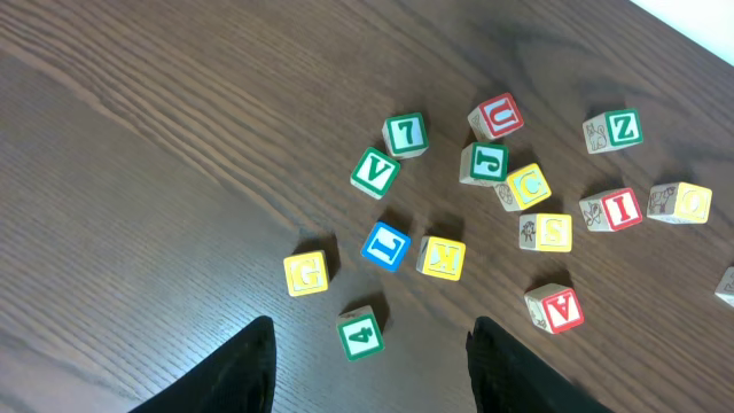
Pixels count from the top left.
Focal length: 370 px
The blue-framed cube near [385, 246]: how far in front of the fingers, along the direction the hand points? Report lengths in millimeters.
177 mm
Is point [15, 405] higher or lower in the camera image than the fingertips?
lower
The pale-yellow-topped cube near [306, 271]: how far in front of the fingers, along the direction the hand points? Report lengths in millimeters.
164 mm
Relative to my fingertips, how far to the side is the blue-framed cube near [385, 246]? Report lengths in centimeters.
right: 1.3 cm
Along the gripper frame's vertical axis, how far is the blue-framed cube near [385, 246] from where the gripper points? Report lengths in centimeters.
down: 8.3 cm
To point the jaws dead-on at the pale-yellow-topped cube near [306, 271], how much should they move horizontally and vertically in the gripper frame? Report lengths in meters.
left: 0.048 m / down: 0.098 m
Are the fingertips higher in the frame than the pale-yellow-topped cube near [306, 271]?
no
